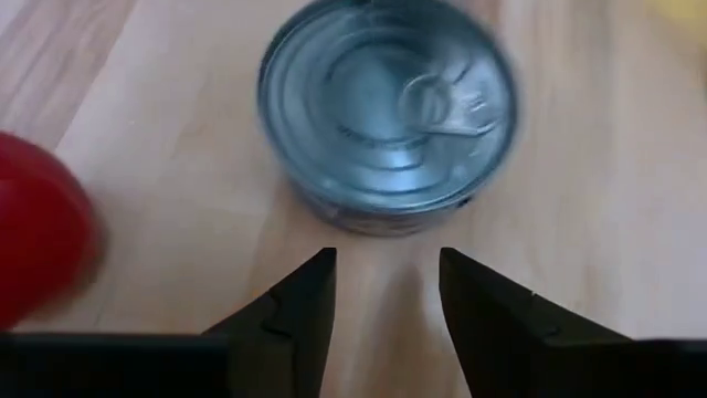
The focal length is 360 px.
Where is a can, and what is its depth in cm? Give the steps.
Position in the image: (387, 111)
Edges: (261, 118), (516, 118)
Span in the image = 516 - 261 = 255 px
True span ~ 8.0 cm
Depth = focal length * true span / span in the image = 360 * 8.0 / 255 = 11.3 cm
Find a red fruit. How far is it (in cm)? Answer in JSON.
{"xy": [33, 221], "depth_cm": 9.2}
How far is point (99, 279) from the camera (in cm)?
12.3
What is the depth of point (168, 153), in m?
0.139
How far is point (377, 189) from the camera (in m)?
0.106
